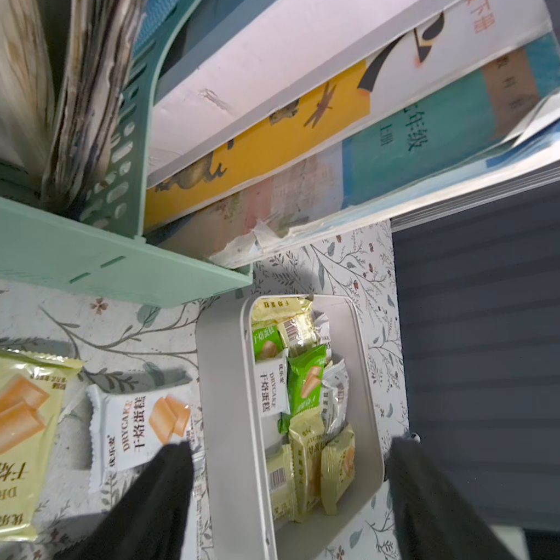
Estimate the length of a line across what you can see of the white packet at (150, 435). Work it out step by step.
Real size ~ 6.8 cm
Opposite edges: (91, 438), (193, 434)
Size in pixels = sqrt((193 - 91)**2 + (438 - 434)**2) = 102 px
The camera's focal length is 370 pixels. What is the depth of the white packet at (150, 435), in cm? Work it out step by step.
Distance = focal length * real size / size in pixels = 370 * 6.8 / 102 = 24.7 cm
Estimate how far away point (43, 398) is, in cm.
19.5
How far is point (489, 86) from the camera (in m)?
0.145
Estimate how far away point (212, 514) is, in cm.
26.8
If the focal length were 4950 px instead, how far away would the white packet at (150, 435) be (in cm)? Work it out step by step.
Distance = focal length * real size / size in pixels = 4950 * 6.8 / 102 = 330.0 cm
